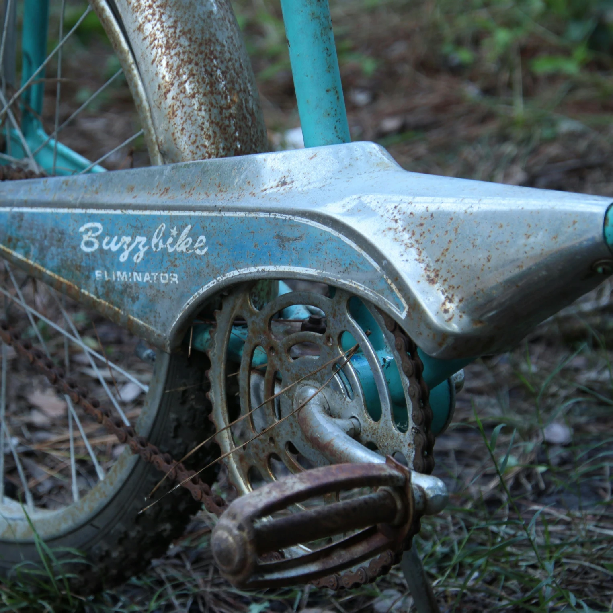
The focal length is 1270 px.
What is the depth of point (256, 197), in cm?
67.3
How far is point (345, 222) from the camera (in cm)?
63.1
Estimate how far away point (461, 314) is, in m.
0.599
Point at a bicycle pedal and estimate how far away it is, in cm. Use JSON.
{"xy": [294, 533], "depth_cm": 59.2}
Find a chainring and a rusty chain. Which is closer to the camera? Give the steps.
Chainring: pixel (310, 374), depth ~ 67.7 cm
Rusty chain: pixel (128, 431), depth ~ 76.2 cm
Compare the depths: 67.7 < 76.2
Closer to the camera: chainring
